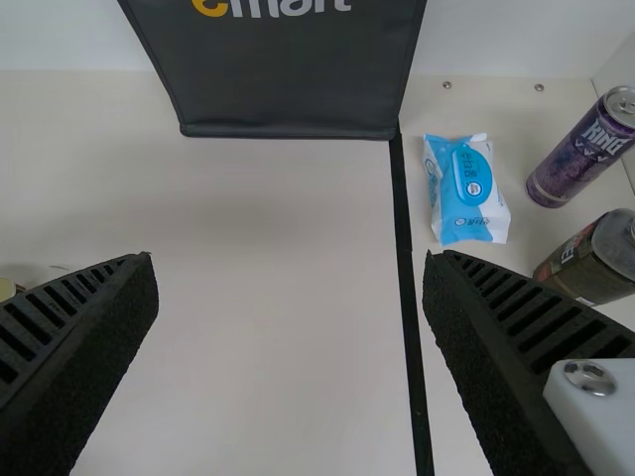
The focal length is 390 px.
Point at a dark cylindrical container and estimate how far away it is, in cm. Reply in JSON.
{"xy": [591, 268], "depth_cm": 35.2}
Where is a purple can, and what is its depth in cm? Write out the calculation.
Pixel: (602, 134)
Edge pixels: (570, 131), (606, 167)
Apparent size = √((606 − 570)² + (167 − 131)²) = 51 px
Physical size ≈ 5.2 cm
Depth = focal length × physical size / apparent size = 390 × 5.2 / 51 = 39.8 cm
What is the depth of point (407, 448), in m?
0.38
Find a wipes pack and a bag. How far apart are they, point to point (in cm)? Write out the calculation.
Wipes pack: pixel (470, 210), depth ≈ 44.0 cm
Bag: pixel (250, 68), depth ≈ 44.0 cm
Gap in the image plane ≈ 29.7 cm
Depth gap = 44.0 − 44.0 = 0.0 cm
Total distance = √(gap in the image plane² + depth gap²) = √(29.7² + 0.0²) = 29.7 cm
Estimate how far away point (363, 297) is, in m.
0.45
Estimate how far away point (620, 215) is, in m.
0.35
